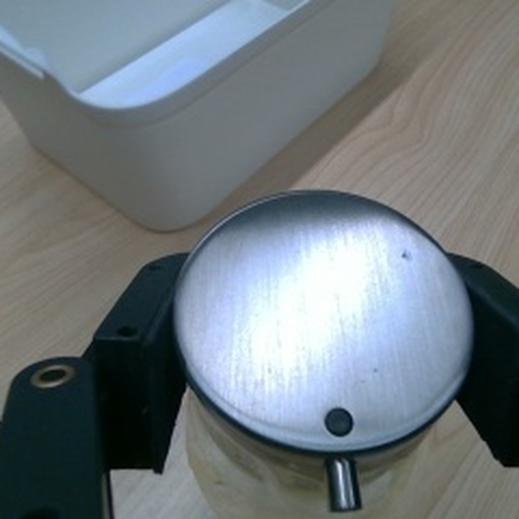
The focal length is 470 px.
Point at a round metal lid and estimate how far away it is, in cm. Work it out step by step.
Location: (323, 310)
Edges: (176, 323), (470, 323)
Span in pixels = 470 - 176 = 294 px
Real span ≈ 4.8 cm
Distance = focal length × real span / span in pixels = 470 × 4.8 / 294 = 7.7 cm
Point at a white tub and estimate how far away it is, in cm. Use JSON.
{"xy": [158, 113], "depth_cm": 20.4}
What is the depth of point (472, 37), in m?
0.384
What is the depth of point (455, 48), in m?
0.376
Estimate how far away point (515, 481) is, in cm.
19.8
